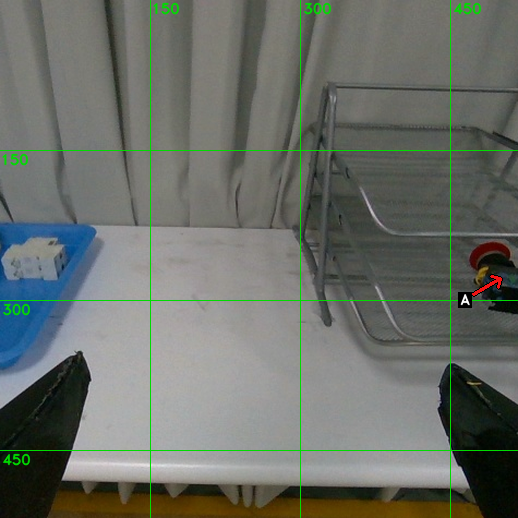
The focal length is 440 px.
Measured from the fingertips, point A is 38.9 centimetres away.
